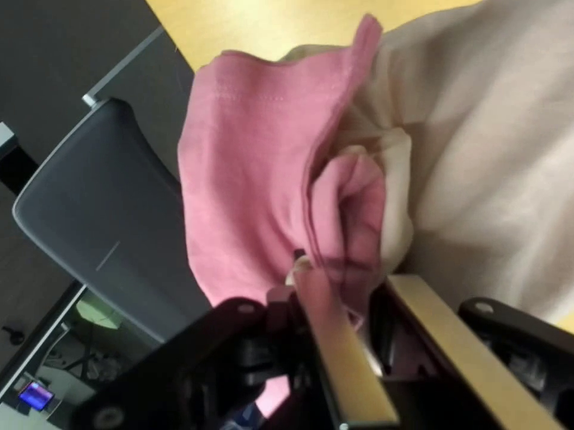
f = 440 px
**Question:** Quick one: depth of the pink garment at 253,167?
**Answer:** roughly 6.4 in

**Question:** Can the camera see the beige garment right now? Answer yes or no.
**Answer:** yes

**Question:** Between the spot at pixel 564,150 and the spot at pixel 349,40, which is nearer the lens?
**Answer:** the spot at pixel 564,150

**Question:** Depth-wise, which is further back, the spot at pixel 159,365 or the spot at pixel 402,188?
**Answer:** the spot at pixel 402,188

